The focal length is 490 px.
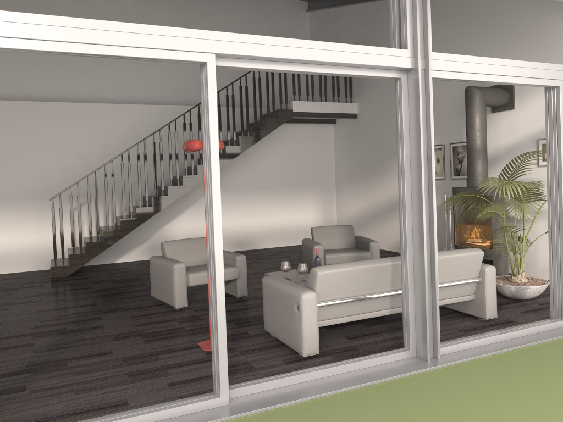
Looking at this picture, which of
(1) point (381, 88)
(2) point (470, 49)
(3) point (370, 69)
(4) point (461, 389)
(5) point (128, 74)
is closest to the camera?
(4) point (461, 389)

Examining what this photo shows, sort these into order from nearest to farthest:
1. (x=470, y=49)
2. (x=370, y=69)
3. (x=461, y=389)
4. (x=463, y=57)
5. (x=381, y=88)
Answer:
(x=461, y=389) → (x=370, y=69) → (x=463, y=57) → (x=470, y=49) → (x=381, y=88)

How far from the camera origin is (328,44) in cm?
334

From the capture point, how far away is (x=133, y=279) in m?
7.43

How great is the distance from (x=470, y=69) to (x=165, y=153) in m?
6.84

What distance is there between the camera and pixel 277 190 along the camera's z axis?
1056 centimetres

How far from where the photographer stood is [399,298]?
432 cm

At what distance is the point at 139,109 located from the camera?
30.7ft

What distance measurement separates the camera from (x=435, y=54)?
3.73 meters

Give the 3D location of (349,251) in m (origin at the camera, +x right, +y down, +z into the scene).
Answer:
(0.93, 0.82, 6.67)

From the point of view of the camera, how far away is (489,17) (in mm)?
7022

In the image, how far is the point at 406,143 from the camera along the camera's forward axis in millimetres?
3718

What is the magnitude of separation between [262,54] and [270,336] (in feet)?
8.44

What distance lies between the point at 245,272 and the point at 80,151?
15.5ft

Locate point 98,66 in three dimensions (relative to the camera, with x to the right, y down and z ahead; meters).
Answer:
(-3.75, -2.57, 10.00)

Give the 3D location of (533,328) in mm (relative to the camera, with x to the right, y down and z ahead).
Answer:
(2163, 1176, 4189)

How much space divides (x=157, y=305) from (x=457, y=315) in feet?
11.0

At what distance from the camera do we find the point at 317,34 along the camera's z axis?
1162cm

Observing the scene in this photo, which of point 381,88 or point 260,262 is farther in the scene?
point 381,88

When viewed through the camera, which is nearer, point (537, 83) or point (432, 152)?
point (432, 152)

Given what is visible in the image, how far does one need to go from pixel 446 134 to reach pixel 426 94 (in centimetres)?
451

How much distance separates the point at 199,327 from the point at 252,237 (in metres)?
5.53

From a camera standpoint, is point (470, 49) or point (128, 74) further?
point (128, 74)
